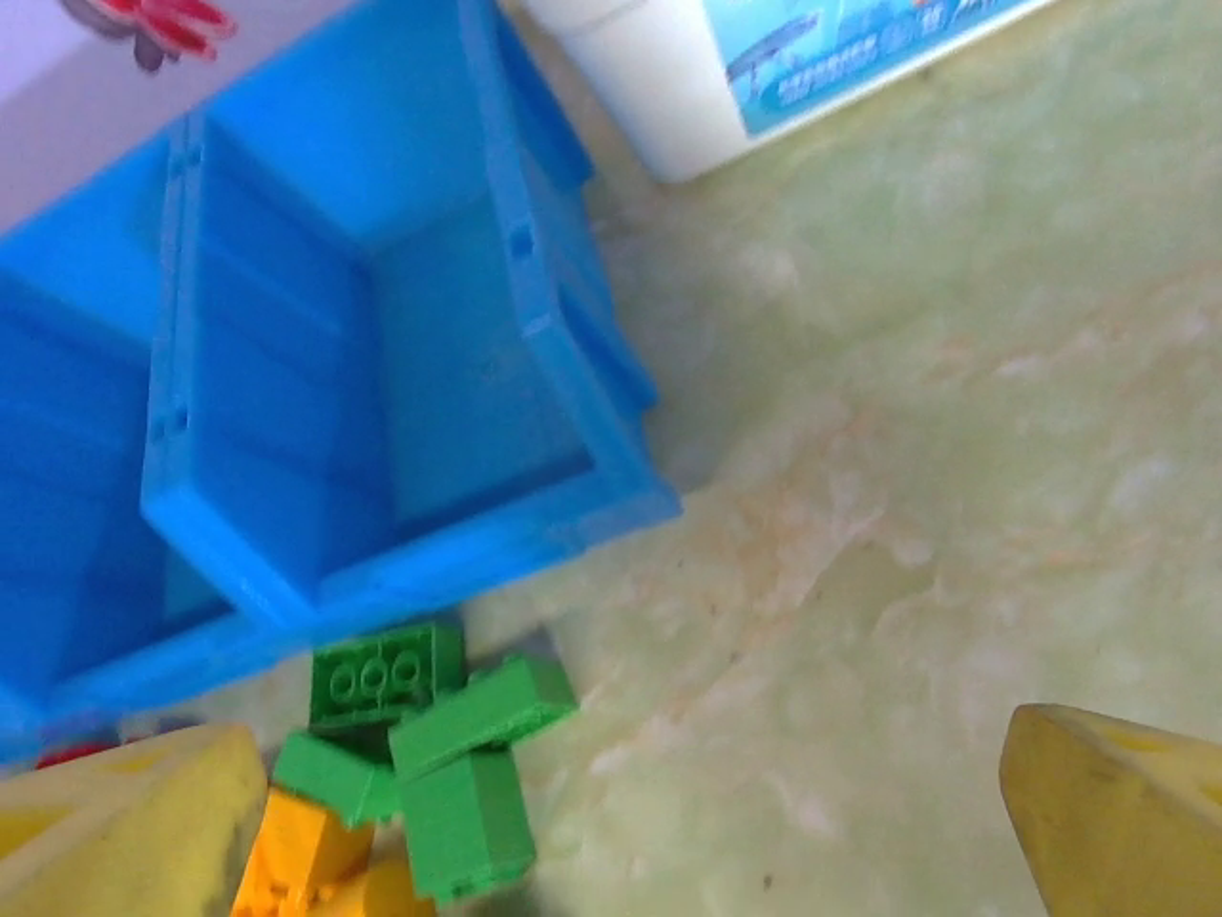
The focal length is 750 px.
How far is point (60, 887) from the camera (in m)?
0.063
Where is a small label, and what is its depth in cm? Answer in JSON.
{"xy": [795, 56], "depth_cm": 29.2}
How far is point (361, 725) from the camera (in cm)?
30.0
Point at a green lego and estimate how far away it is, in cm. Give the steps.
Pixel: (371, 679)
Edges: (311, 696), (465, 657)
Apparent span = √((465 − 311)² + (696 − 657)²) = 159 px
Actual span ≈ 6.9 cm
Distance = focal length × actual span ÷ apparent span = 750 × 6.9 ÷ 159 = 32.5 cm
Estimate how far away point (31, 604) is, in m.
0.335
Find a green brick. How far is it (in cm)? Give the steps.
Pixel: (510, 702)
Edges: (394, 757), (565, 676)
Apparent span = √((565 − 394)² + (757 − 676)²) = 189 px
Actual span ≈ 6.9 cm
Distance = focal length × actual span ÷ apparent span = 750 × 6.9 ÷ 189 = 27.4 cm
